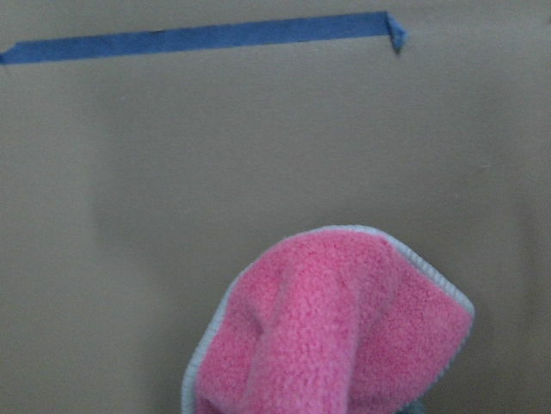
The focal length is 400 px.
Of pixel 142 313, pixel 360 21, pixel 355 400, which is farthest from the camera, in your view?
pixel 142 313

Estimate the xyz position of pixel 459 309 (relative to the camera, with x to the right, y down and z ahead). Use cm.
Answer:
(7.3, 4.1, 15.9)

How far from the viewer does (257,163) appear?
182mm

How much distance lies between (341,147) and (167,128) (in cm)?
8.0

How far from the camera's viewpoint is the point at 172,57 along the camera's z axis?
0.18 m

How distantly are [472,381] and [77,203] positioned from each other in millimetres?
207

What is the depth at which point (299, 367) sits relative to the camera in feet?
0.39

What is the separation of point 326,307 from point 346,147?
7.8 centimetres

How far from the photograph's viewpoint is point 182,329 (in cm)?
19.5

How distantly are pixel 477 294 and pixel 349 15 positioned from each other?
13.7cm

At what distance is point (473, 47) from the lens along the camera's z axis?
169 mm

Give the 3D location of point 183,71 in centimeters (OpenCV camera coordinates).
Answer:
(-4.2, -6.0, 17.8)

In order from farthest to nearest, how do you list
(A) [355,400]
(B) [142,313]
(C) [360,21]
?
(B) [142,313] > (C) [360,21] > (A) [355,400]

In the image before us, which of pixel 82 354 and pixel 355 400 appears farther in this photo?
pixel 82 354

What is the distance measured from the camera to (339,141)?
0.18 m

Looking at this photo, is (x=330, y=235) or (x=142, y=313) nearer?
(x=330, y=235)

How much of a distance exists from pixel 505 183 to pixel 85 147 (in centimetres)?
19.2

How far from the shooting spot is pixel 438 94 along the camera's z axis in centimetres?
17.3

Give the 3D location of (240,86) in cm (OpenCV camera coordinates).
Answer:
(-1.6, -5.3, 17.8)

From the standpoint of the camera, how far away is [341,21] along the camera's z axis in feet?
0.56

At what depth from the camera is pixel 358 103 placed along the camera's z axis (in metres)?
0.17

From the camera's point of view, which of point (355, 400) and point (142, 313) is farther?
point (142, 313)

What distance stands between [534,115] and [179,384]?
0.679 feet
